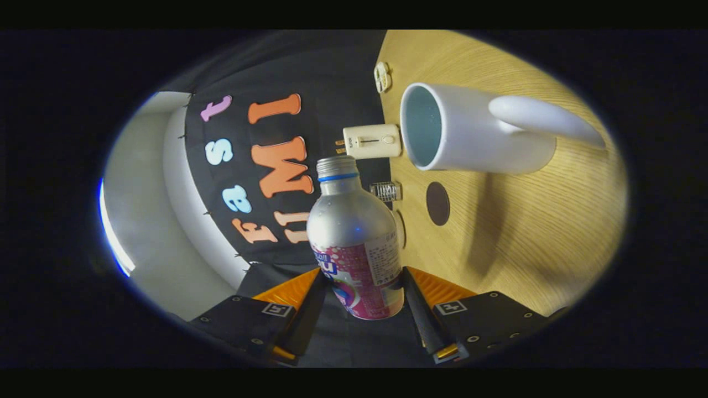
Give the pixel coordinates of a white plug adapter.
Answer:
(371,141)

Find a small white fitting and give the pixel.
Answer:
(381, 76)

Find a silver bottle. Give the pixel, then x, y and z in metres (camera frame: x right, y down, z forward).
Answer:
(354,232), at (-0.002, 0.018, 0.105)

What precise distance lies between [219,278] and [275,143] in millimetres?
2180

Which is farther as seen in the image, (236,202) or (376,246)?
(236,202)

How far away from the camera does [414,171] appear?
17.29 inches

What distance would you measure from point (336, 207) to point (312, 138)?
31.88 inches

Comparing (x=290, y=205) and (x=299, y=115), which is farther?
(x=290, y=205)

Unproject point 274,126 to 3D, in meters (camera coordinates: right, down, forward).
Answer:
(-0.409, -0.446, 0.738)

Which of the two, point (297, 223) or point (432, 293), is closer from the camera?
point (432, 293)

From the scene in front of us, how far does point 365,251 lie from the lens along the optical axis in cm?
10.8

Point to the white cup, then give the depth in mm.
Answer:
[470, 130], 93 mm

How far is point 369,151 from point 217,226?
1365mm

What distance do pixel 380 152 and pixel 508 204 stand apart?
0.41m

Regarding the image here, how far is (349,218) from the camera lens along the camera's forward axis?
4.22 inches

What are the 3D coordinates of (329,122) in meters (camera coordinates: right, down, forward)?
(-0.133, -0.449, 0.754)

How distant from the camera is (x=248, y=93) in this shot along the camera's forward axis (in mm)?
602

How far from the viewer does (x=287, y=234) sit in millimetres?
1182

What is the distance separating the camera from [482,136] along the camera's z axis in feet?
0.31

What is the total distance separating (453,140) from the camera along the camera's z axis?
0.325 ft

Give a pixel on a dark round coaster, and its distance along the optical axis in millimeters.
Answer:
(438, 203), 349 millimeters

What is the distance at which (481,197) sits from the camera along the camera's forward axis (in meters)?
0.21

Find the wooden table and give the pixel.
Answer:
(525,237)
